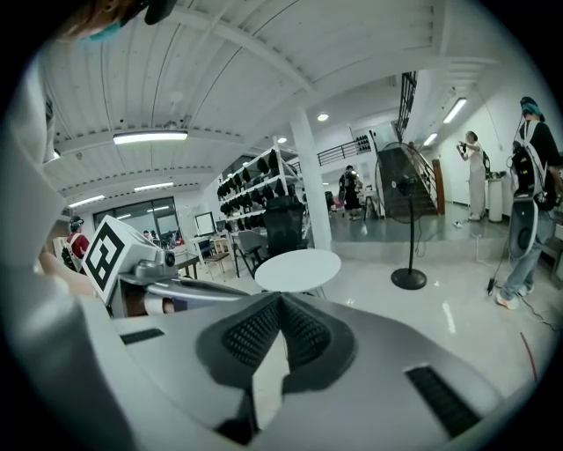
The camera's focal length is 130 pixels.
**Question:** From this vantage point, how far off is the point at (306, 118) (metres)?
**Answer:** 1.86 m

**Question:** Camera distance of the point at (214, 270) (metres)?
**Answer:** 2.52 m

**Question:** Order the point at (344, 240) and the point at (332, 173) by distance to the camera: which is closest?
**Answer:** The point at (344, 240)

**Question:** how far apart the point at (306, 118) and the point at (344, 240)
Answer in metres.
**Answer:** 2.14 m

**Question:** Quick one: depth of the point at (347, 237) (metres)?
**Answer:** 2.12 m

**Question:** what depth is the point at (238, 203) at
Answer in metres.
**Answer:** 2.35 m

